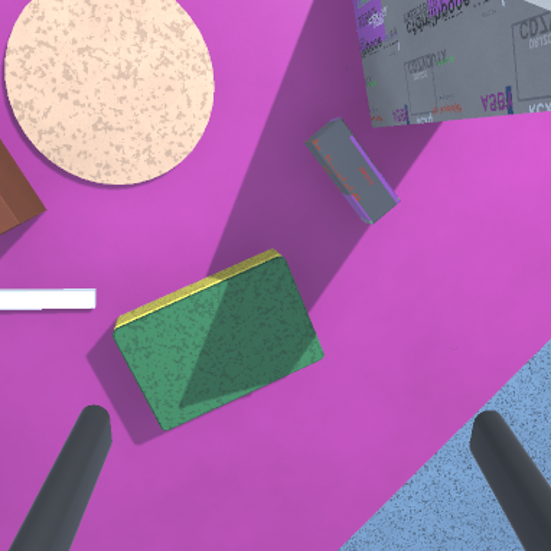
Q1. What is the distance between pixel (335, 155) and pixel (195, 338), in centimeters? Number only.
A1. 11.4

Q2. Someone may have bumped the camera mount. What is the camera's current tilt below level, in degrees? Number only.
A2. 73

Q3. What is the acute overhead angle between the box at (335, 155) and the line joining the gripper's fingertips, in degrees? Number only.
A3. 50

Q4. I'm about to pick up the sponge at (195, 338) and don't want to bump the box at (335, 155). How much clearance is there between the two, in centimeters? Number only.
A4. 4.6

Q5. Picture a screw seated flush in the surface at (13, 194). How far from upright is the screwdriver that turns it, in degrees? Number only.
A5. 90

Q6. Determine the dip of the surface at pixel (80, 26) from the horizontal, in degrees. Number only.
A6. 0

